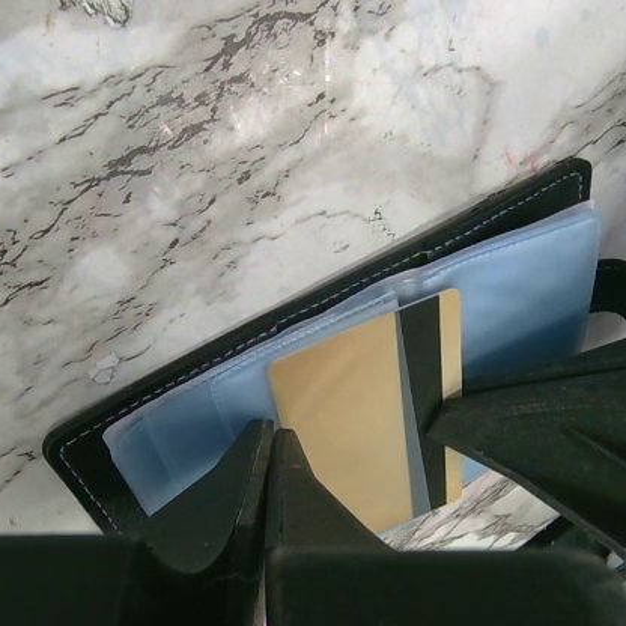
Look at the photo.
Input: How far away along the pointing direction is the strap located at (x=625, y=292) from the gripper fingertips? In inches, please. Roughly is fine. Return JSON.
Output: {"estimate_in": 2}
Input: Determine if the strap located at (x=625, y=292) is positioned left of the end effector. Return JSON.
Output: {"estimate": false}
